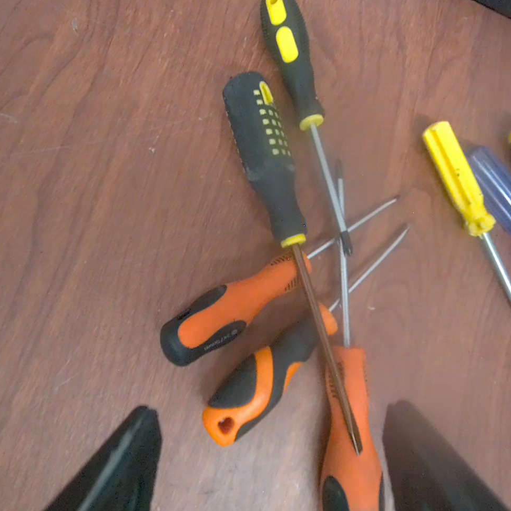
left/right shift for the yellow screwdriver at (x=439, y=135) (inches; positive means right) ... 4
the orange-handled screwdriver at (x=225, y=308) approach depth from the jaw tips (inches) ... 3
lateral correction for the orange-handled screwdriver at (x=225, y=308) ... left
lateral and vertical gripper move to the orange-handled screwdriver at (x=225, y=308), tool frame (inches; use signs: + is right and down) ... -1, 1
